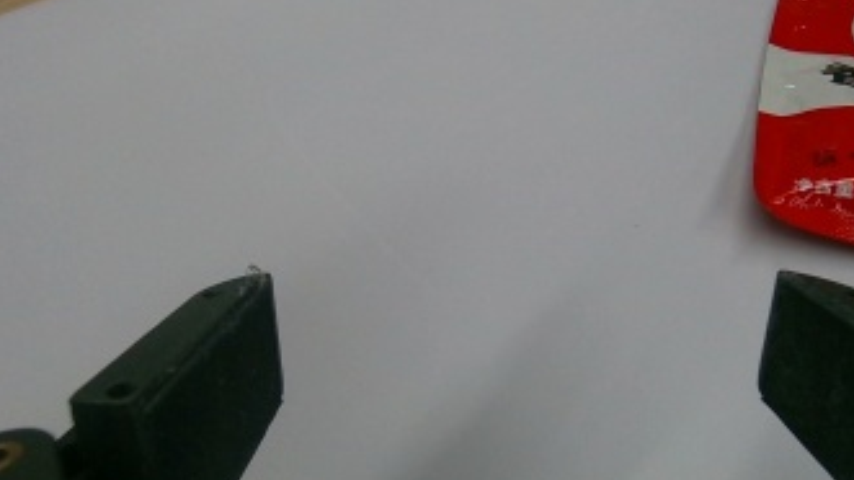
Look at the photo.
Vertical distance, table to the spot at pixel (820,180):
0.016 meters
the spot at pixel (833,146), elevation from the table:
0.016 meters
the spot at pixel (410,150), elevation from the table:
0.000 meters
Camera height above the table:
0.154 meters
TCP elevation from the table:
0.059 meters
